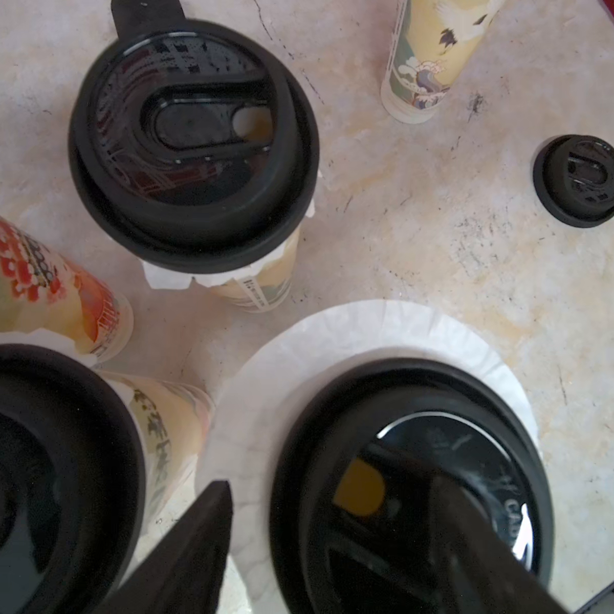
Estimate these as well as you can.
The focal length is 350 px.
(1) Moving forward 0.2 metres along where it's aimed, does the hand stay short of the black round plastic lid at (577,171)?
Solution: Yes.
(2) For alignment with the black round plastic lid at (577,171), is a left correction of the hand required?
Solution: No.
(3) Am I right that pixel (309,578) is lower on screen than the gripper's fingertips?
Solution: Yes.
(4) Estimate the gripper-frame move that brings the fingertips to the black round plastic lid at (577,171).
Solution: Right: 0.235 metres; up: 0.045 metres; forward: 0.281 metres.
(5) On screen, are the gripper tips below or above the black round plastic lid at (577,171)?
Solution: Below.
